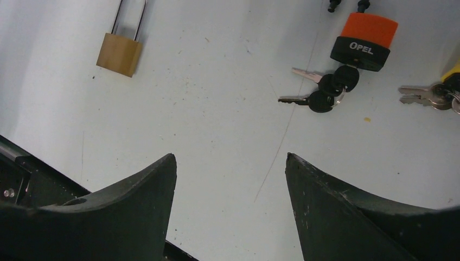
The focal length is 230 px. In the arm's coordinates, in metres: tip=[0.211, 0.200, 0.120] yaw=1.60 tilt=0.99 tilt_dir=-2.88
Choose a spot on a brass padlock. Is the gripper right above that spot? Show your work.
Brass padlock: at (120, 49)
Spot straight below the gripper: (264, 153)
Error right in the image: about -0.176 m
Error up in the image: about 0.129 m
Image right, in the arm's axes = (cos(yaw), sin(yaw)) = (cos(1.60), sin(1.60)) = (-0.029, 1.000)
Image up, in the arm's axes = (-sin(yaw), cos(yaw)) = (-1.000, -0.029)
Move = error right * image right + error up * image up = -0.176 * (-0.029, 1.000) + 0.129 * (-1.000, -0.029) = (-0.124, -0.180) m
Target = tip + move = (0.211, 0.200) + (-0.124, -0.180) = (0.087, 0.020) m
Length of the move = sqrt((-0.124)^2 + (-0.180)^2) = 0.219 m
Lined up (within 0.02 m)? 0.219 >= 0.02, so no
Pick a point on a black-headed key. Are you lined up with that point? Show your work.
Black-headed key: at (345, 78)
Spot straight below the gripper: (264, 153)
Error right in the image: about 0.080 m
Error up in the image: about 0.070 m
Image right, in the arm's axes = (cos(yaw), sin(yaw)) = (cos(1.60), sin(1.60)) = (-0.029, 1.000)
Image up, in the arm's axes = (-sin(yaw), cos(yaw)) = (-1.000, -0.029)
Move = error right * image right + error up * image up = 0.080 * (-0.029, 1.000) + 0.070 * (-1.000, -0.029) = (-0.072, 0.078) m
Target = tip + move = (0.211, 0.200) + (-0.072, 0.078) = (0.139, 0.278) m
Length of the move = sqrt((-0.072)^2 + 0.078^2) = 0.106 m
Lined up (within 0.02 m)? 0.106 >= 0.02, so no
